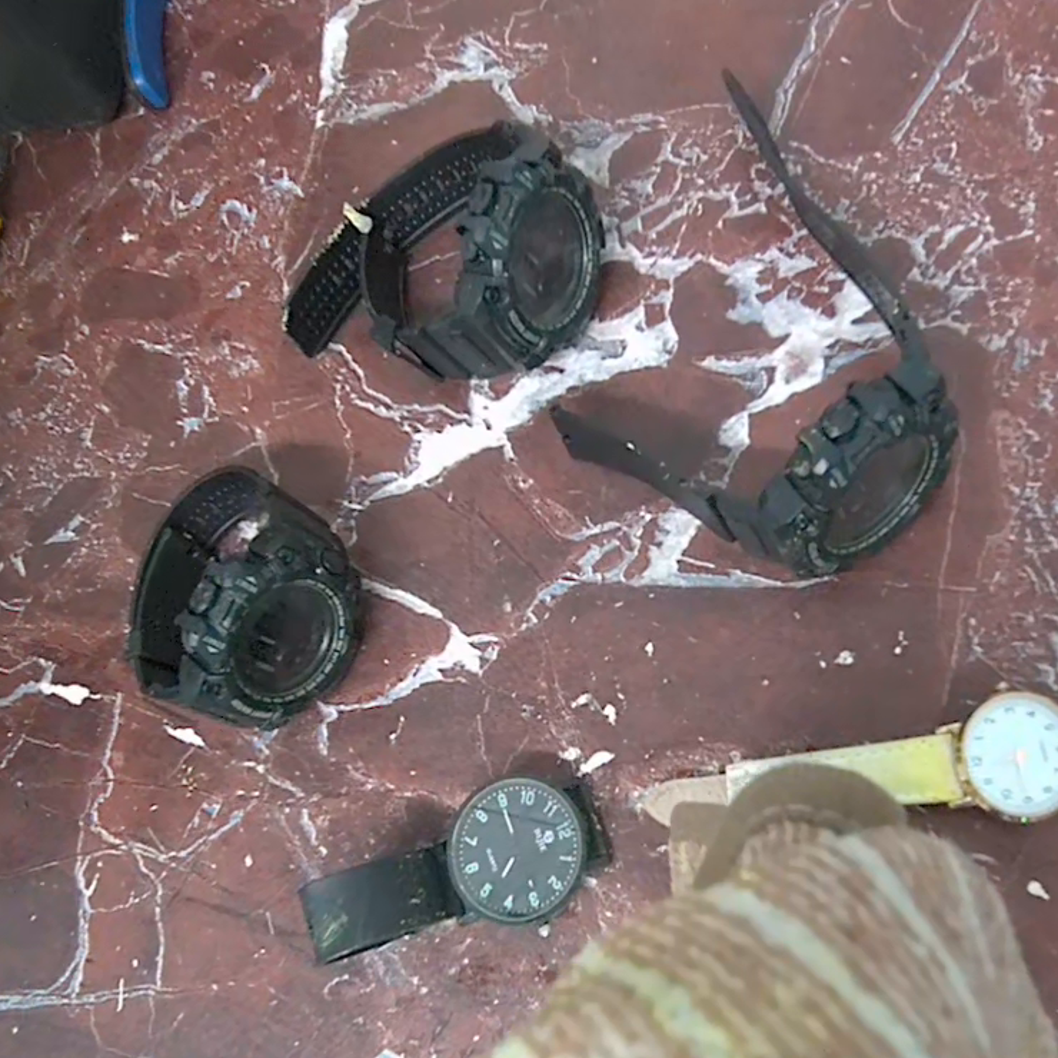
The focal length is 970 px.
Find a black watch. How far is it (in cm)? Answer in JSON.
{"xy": [526, 841], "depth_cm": 27.6}
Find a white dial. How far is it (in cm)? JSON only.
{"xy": [1022, 745], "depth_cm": 24.7}
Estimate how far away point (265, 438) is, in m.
0.34
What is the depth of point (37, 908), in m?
0.33
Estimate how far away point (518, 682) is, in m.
0.30
